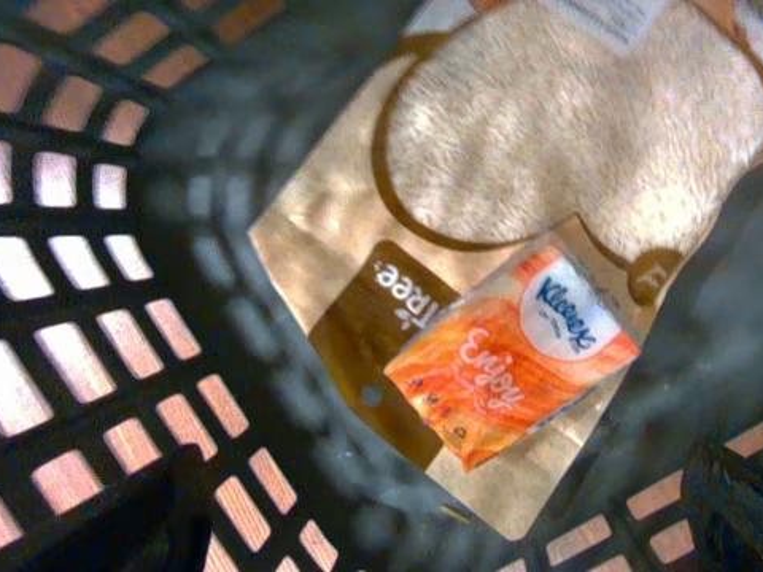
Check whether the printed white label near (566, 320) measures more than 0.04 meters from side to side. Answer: No
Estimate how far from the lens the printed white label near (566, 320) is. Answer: Along the camera's viewing axis, the printed white label near (566, 320) is 17 centimeters out.
